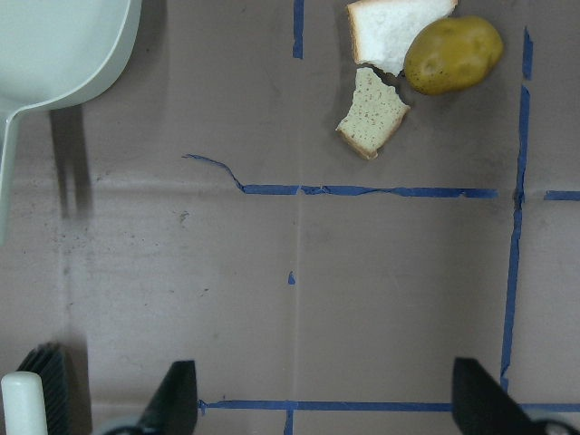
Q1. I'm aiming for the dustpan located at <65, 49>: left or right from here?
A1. Left

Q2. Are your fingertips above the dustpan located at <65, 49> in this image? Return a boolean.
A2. False

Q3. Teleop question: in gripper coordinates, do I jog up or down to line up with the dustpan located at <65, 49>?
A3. Up

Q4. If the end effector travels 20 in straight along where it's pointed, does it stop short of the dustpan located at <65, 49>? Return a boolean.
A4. False

